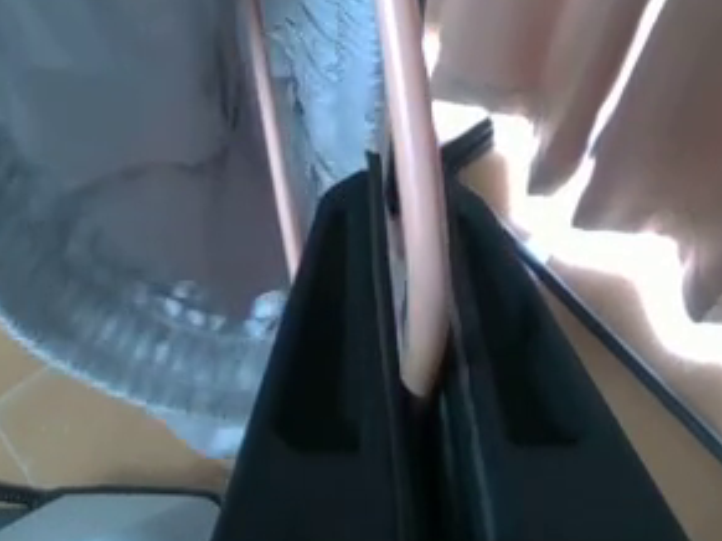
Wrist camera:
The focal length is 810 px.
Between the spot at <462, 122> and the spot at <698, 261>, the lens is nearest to the spot at <698, 261>.
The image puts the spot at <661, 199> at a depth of 97cm.
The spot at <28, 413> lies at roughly 104cm from the camera.
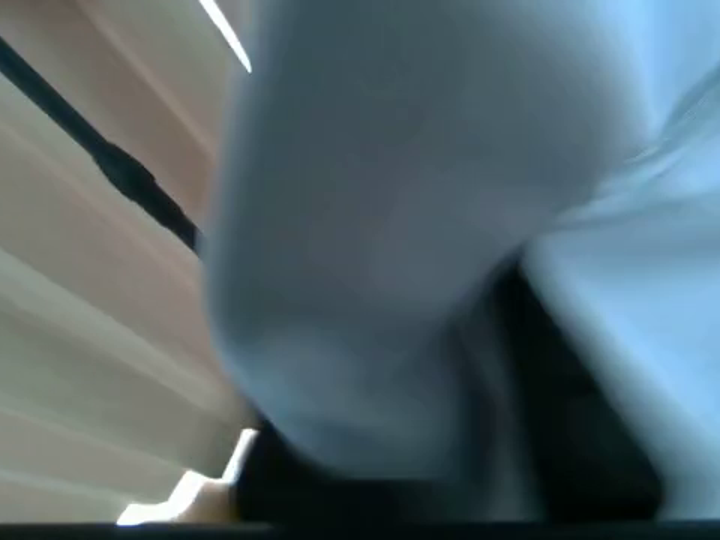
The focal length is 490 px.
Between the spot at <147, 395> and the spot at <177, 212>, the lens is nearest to the spot at <177, 212>.
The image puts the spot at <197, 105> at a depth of 62cm.
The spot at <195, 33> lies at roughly 54cm from the camera.
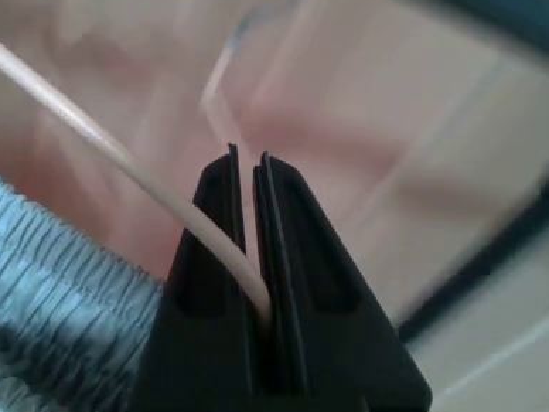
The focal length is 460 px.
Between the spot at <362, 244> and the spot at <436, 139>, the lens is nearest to the spot at <436, 139>.
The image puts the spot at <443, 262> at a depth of 61cm.
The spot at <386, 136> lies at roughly 44cm from the camera.
